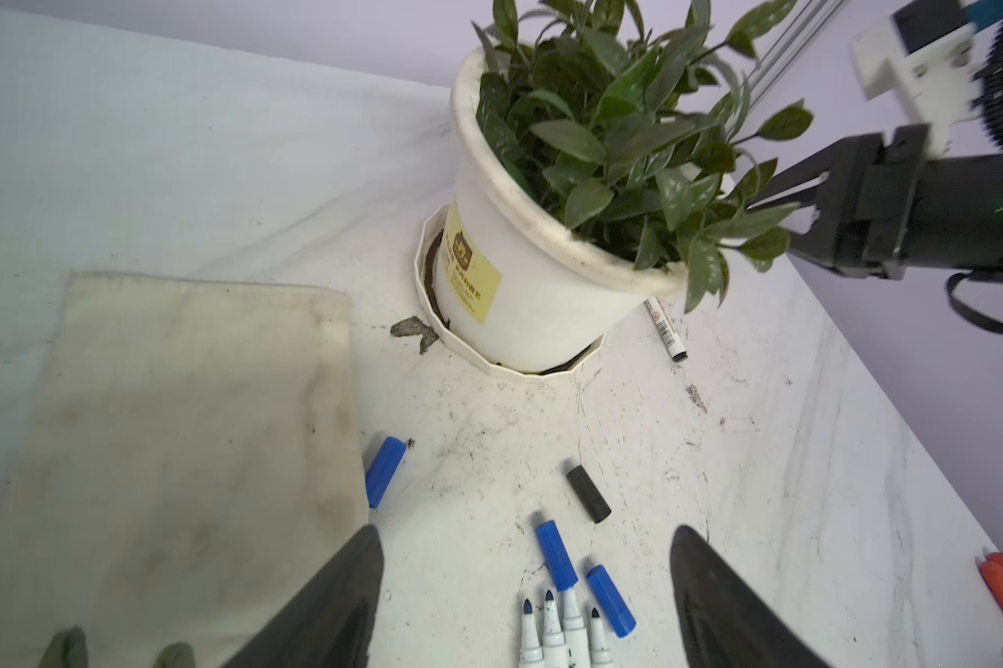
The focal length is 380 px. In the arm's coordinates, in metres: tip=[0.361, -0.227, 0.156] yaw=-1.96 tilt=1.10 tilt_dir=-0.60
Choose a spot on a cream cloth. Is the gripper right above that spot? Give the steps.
Cream cloth: at (175, 438)
Going straight down, the gripper lands at: (423, 583)
Gap right in the image ≈ -0.126 m
Gap up in the image ≈ 0.053 m
Image right, in the arm's axes = (cos(yaw), sin(yaw)) = (cos(-1.96), sin(-1.96)) = (-0.379, -0.925)
Image up, in the arm's axes = (-sin(yaw), cos(yaw)) = (0.925, -0.379)
Move = gap right × image right + gap up × image up = -0.126 × (-0.379, -0.925) + 0.053 × (0.925, -0.379) = (0.097, 0.096) m
New position = tip + move = (0.361, -0.227) + (0.097, 0.096) = (0.458, -0.131) m
Length of the move = √(0.097² + 0.096²) = 0.136 m
Lined up (within 0.02 m)? 0.136 ≥ 0.02, so no
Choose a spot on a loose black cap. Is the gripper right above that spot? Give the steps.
Loose black cap: at (587, 493)
Going straight down, the gripper lands at: (423, 583)
Gap right in the image ≈ 0.098 m
Gap up in the image ≈ 0.048 m
Image right, in the arm's axes = (cos(yaw), sin(yaw)) = (cos(-1.96), sin(-1.96)) = (-0.379, -0.925)
Image up, in the arm's axes = (-sin(yaw), cos(yaw)) = (0.925, -0.379)
Move = gap right × image right + gap up × image up = 0.098 × (-0.379, -0.925) + 0.048 × (0.925, -0.379) = (0.007, -0.109) m
New position = tip + move = (0.361, -0.227) + (0.007, -0.109) = (0.368, -0.336) m
Length of the move = √(0.007² + (-0.109)²) = 0.109 m
Lined up (within 0.02 m)? 0.109 ≥ 0.02, so no
